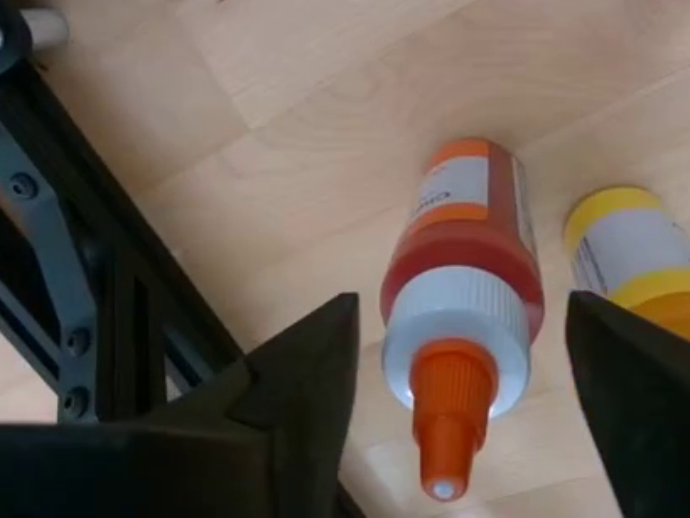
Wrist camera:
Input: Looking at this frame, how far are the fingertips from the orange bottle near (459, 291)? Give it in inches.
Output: Roughly 0.5 inches
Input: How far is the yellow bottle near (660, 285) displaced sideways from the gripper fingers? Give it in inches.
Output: Right by 1.9 inches
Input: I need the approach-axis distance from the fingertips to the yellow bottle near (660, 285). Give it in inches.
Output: Roughly 0.5 inches
